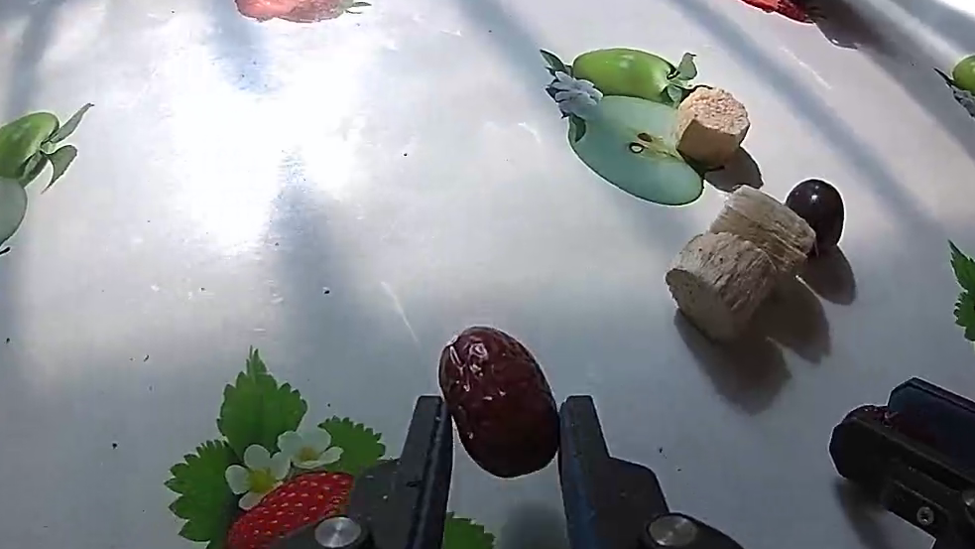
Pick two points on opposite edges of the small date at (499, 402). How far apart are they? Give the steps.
True size ≈ 3.2 cm
Edge pixels: (471, 328), (527, 473)
Size in pixels = √((527 − 471)² + (473 − 328)²) = 155 px
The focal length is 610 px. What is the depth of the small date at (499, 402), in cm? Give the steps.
Distance = focal length × true size ÷ size in pixels = 610 × 3.2 ÷ 155 = 12.6 cm
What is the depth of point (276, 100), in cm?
21.4
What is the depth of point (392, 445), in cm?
14.5
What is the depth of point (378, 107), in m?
0.216
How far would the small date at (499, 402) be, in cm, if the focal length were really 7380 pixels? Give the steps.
Distance = focal length × true size ÷ size in pixels = 7380 × 3.2 ÷ 155 = 152.4 cm
